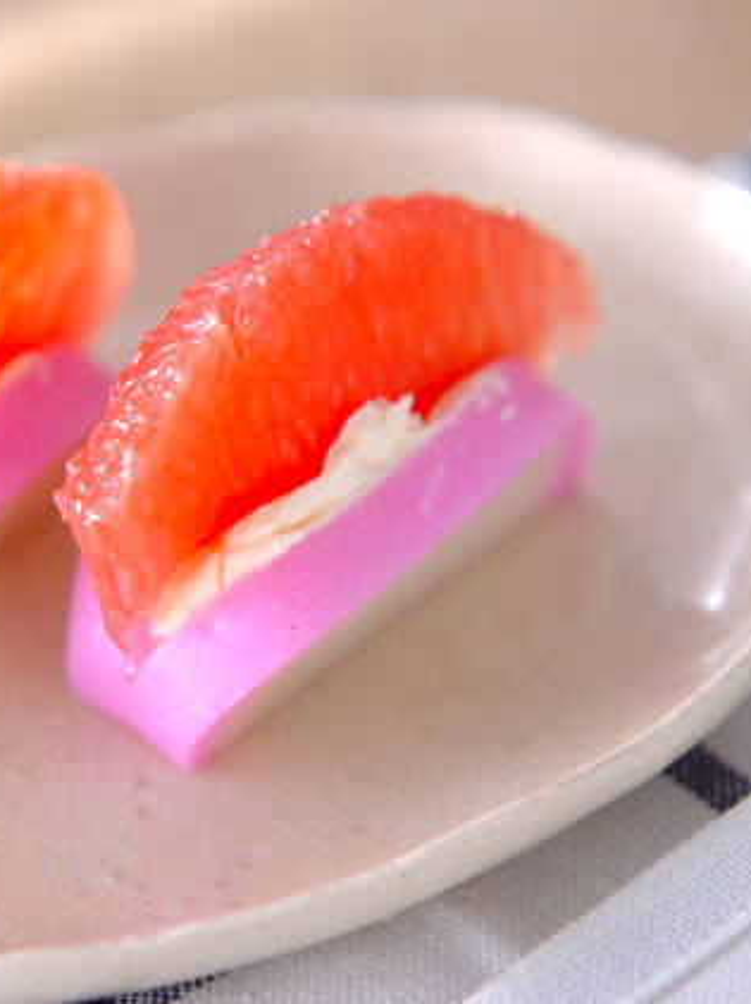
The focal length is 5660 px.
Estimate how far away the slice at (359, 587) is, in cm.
55.7
